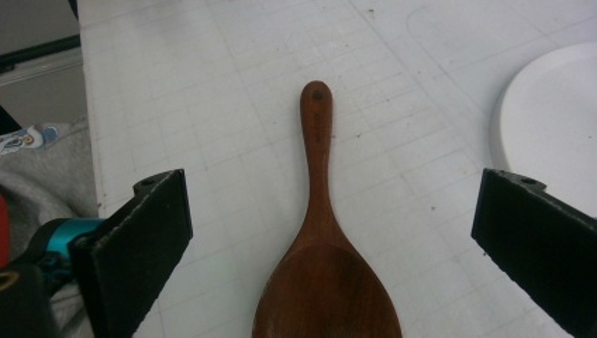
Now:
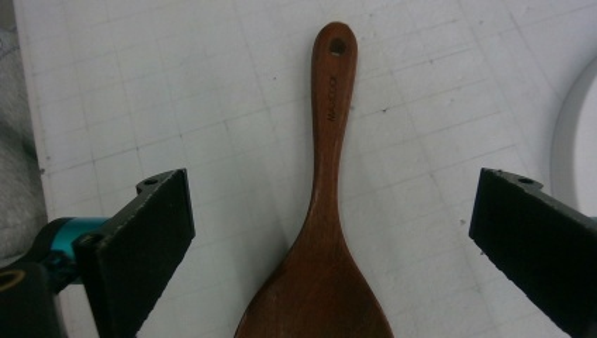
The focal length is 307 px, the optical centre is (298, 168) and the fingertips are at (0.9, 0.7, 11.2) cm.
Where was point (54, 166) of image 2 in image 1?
[108, 201]
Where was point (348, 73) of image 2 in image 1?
[327, 112]
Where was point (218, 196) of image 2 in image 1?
[236, 209]
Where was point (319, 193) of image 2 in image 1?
[313, 191]
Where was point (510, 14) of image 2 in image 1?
[439, 65]
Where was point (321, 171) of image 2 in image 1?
[314, 176]
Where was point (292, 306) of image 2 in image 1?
[302, 283]
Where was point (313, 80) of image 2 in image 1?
[302, 119]
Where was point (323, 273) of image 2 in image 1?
[325, 252]
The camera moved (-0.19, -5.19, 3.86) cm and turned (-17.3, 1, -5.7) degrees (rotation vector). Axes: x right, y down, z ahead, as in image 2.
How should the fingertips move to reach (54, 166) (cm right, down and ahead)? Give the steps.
Match in image 1: (108, 201)
Lens distortion: small
Without the rotation = (108, 201) rotated by (17.3, -1, 5.7) degrees = (98, 87)
Parallax in y = 87 − 166 = -79 px
Pixels from centre = 87 − 168 = -81 px
Depth = (focal length × move down − pixels from centre × move ahead) / parallax = (307 × (-5.19) − (-81) × 3.86) / (-79) = (-1593.33 − (-312.66)) / (-79) = -1280.67 / (-79) = 16.2 cm
Right of the camera = (x − centre x) × depth / focal length = (54 − 298) × 16.2 / 307 = -12.9 cm
Down from the camera = (y − centre y) × depth / focal length = (166 − 168) × 16.2 / 307 = -0.1 cm
From the fingertips = (right, down, depth) − fingertips = (-12.9, -0.1, 16.2) − (0.9, 0.7, 11.2) = (-13.8, -0.8, 5.0) cm
If I closed now, would that point be between the fingertips? no
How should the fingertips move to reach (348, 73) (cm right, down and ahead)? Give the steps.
Match in image 1: (327, 112)
Lens distortion: small
Without the rotation = (327, 112) rotated by (17.3, -1, 5.7) degrees = (335, 11)
Parallax in y = 11 − 73 = -62 px
Pixels from centre = 11 − 168 = -157 px
Depth = (focal length × move down − pixels from centre × move ahead) / parallax = (307 × (-5.19) − (-157) × 3.86) / (-62) = (-1593.33 − (-606.02)) / (-62) = -987.31 / (-62) = 15.9 cm
Right of the camera = (x − centre x) × depth / focal length = (348 − 298) × 15.9 / 307 = 2.6 cm
Down from the camera = (y − centre y) × depth / focal length = (73 − 168) × 15.9 / 307 = -4.9 cm
From the fingertips = (right, down, depth) − fingertips = (2.6, -4.9, 15.9) − (0.9, 0.7, 11.2) = (1.7, -5.6, 4.7) cm
If I closed now, would that point be between the fingertips? no
